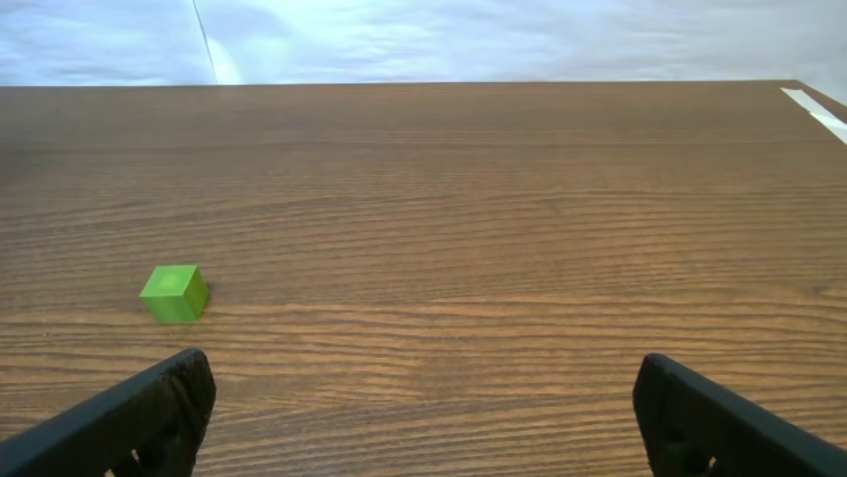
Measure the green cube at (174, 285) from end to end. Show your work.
Actual size ≈ 3.7 cm
Endpoints: (174, 265), (174, 322)
Size in pixels = 322 - 265 = 57 px
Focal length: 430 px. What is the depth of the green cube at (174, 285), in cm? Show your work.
Distance from the camera = focal length · actual size / size in pixels = 430 · 3.7 / 57 = 27.9 cm
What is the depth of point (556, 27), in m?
0.55
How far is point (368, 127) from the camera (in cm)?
48.3
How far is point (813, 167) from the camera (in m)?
0.43
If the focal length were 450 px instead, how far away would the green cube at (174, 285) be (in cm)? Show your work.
Distance from the camera = focal length · actual size / size in pixels = 450 · 3.7 / 57 = 29.2 cm
